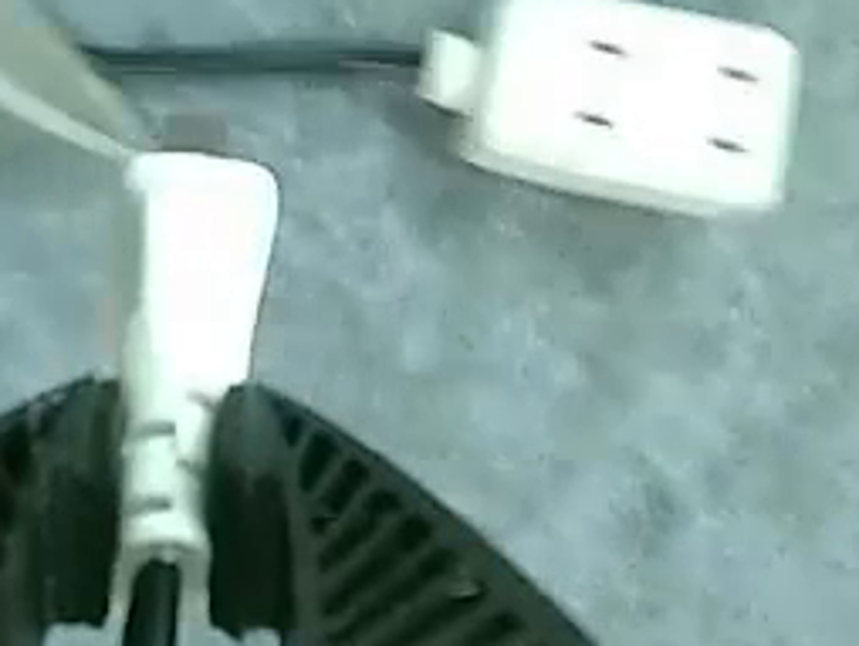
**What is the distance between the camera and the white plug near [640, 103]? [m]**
0.237

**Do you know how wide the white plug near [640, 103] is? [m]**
0.032

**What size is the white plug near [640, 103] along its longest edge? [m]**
0.058

